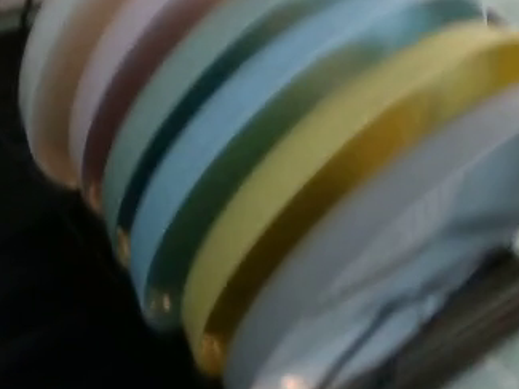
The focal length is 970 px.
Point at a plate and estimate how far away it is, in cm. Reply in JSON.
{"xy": [451, 70], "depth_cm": 33.7}
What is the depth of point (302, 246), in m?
0.332
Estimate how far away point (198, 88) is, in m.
0.351
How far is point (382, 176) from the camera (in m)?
0.322
